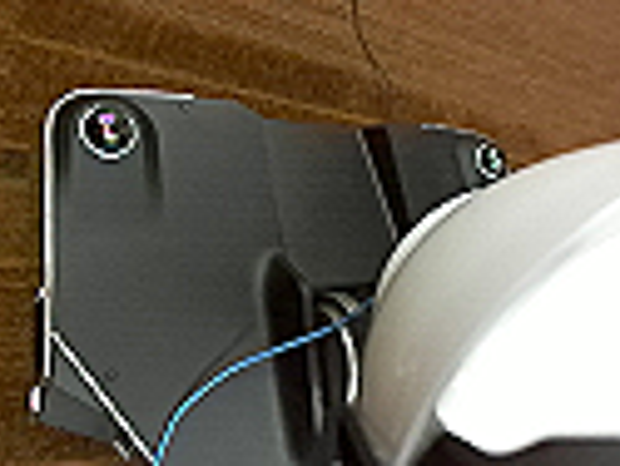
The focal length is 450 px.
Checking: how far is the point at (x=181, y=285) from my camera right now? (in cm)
Approximately 43.4 cm.
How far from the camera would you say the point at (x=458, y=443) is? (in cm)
Roughly 12.7 cm.
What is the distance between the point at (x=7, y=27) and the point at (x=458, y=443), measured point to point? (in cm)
84.5 cm or so.
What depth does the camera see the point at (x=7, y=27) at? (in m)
It's 0.684 m away.
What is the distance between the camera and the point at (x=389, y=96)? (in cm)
102.2 cm.
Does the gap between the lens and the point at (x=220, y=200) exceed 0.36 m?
Yep.
